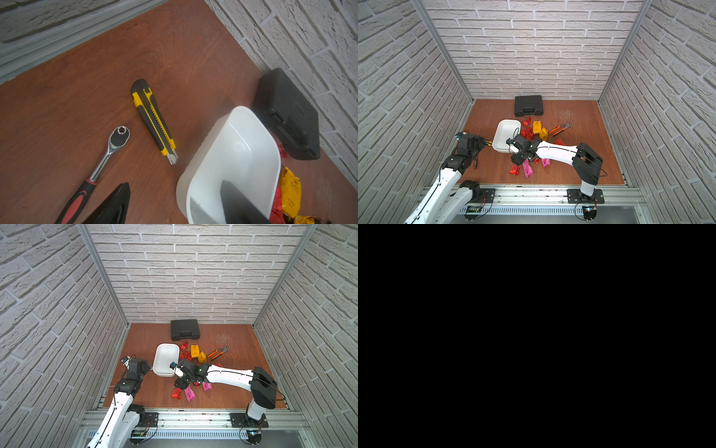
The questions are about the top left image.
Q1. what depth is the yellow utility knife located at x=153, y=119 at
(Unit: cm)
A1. About 23.7 centimetres.

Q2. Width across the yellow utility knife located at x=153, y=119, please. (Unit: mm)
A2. About 35 millimetres across.

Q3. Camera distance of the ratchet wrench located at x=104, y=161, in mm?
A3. Somewhere near 192 millimetres.

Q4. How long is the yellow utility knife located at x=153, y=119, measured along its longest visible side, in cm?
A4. Best guess, 16.3 centimetres.

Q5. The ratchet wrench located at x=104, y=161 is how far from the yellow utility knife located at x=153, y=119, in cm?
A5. approx 9.8 centimetres

